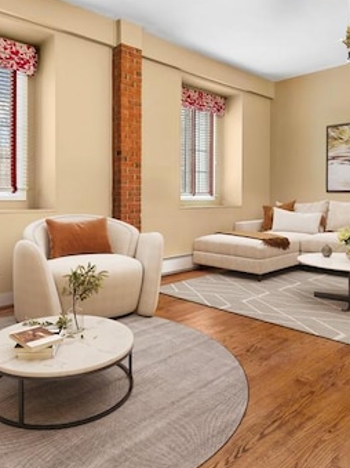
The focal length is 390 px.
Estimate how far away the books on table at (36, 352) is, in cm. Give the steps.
Opposite edges: (13, 350), (58, 349)
Actual size ≈ 19.9 cm
Size in the image = √((58 − 13)² + (350 − 349)²) = 45 px
Distance from the camera = focal length × actual size / size in the image = 390 × 19.9 / 45 = 172.5 cm
